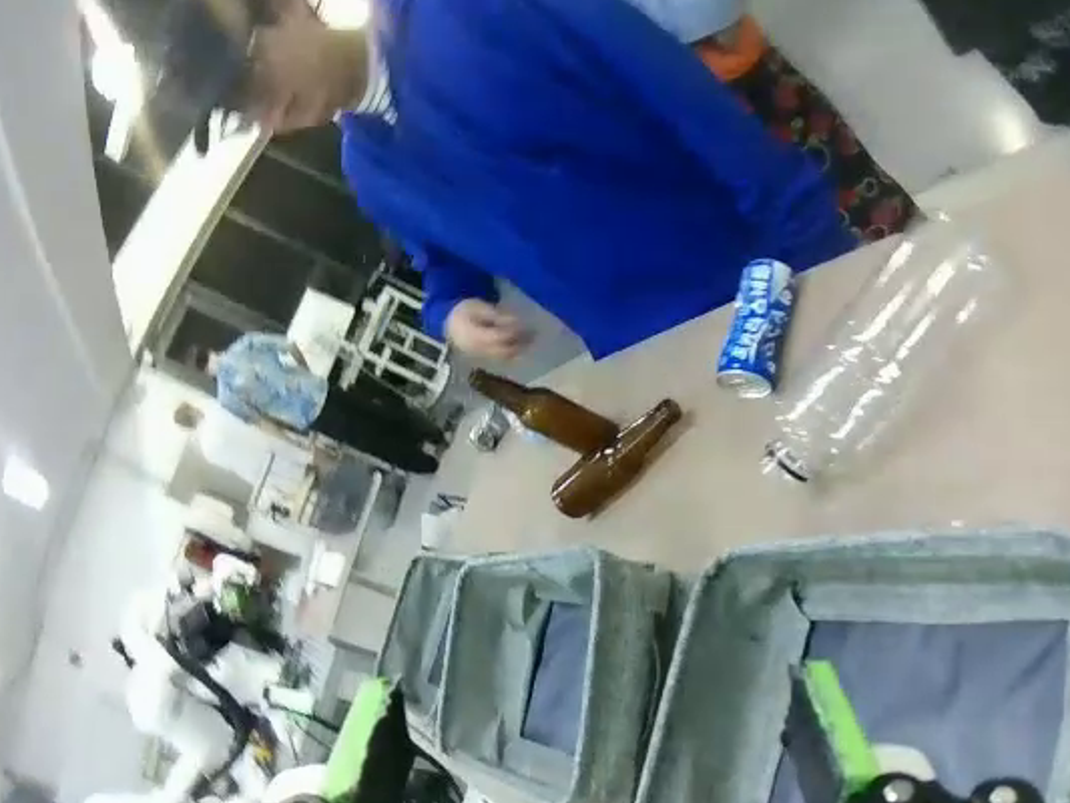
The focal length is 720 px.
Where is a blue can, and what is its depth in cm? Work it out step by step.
Position in the image: (767, 292)
Opposite edges: (732, 321), (785, 335)
Size in pixels = √((785 − 732)² + (335 − 321)²) = 55 px
Physical size ≈ 5.0 cm
Depth = focal length × physical size / size in pixels = 720 × 5.0 / 55 = 65.5 cm
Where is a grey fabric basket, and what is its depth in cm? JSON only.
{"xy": [976, 645], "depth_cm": 37.0}
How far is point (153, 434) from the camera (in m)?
5.32
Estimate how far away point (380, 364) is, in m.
5.00
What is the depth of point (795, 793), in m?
0.44
